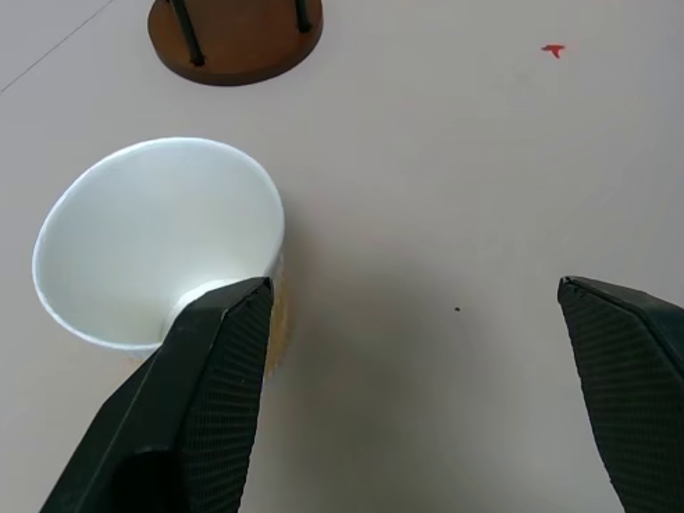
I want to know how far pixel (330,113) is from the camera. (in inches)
11.7 in
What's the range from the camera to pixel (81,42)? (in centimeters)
34.0 cm
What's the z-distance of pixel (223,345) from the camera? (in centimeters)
7.5 cm
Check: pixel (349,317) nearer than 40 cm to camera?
yes
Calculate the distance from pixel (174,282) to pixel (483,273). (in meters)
0.133 m
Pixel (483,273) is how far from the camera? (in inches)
9.5 in
